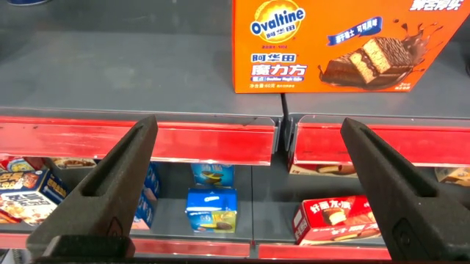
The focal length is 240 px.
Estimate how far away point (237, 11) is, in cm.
17.3
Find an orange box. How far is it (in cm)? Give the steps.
Pixel: (346, 44)
Edges: (232, 46), (444, 46)
Size in the image = 444 - 232 = 212 px
Actual size ≈ 17.4 cm
Depth = focal length · actual size / size in the image = 240 · 17.4 / 212 = 19.7 cm
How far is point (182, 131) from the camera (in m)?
0.21
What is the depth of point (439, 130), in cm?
20.9
